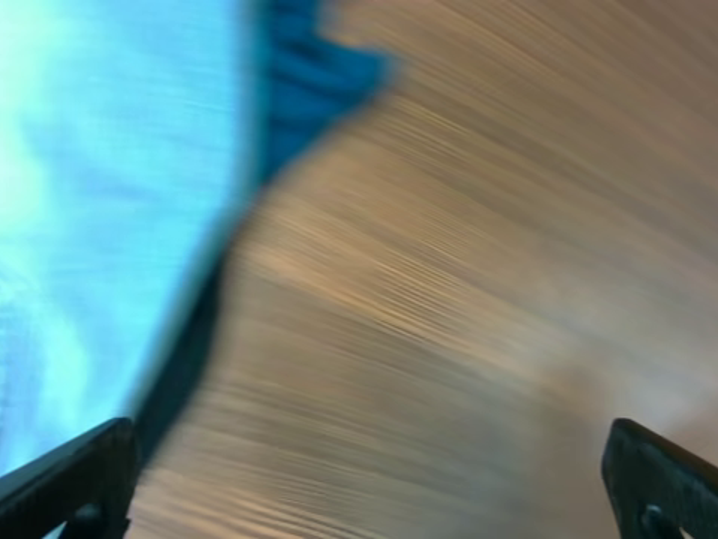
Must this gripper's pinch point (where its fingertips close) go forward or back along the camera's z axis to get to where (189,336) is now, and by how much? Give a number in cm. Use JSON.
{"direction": "forward", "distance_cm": 16.2}

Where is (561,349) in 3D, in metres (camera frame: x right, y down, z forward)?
(0.141, 0.056, 0.332)

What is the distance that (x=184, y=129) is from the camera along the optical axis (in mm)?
228

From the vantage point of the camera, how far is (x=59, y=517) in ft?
0.242

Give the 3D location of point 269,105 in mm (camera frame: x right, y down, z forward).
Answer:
(-45, -84, 250)

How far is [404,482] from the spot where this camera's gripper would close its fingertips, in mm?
234

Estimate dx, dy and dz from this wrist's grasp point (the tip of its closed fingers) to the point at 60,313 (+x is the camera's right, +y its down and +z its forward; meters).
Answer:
(-0.136, -0.014, 0.126)

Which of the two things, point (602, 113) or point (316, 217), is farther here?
point (602, 113)

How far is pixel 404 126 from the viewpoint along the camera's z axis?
0.987ft

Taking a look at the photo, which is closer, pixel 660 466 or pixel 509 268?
pixel 660 466

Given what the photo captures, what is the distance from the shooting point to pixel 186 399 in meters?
0.267

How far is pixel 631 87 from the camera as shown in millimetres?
344

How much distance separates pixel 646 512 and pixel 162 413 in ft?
0.778

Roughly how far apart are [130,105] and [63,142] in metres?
0.033

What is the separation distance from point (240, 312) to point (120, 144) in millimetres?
106

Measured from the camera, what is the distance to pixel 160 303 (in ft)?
0.768

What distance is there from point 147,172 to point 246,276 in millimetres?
79

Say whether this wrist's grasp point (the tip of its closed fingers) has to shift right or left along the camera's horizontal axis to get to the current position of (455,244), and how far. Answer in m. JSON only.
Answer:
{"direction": "right", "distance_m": 0.060}

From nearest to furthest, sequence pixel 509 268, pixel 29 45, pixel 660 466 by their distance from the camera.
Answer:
1. pixel 660 466
2. pixel 29 45
3. pixel 509 268

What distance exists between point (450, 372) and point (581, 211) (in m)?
0.146

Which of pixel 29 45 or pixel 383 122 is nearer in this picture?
pixel 29 45

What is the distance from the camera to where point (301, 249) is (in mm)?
286

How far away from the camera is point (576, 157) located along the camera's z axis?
0.333 meters

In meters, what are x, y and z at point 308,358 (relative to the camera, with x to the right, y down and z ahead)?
(-0.029, 0.052, 0.288)

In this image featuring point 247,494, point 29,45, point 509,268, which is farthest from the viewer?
point 509,268

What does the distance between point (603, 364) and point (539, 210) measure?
0.122 m

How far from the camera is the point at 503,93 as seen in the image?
31.8 centimetres
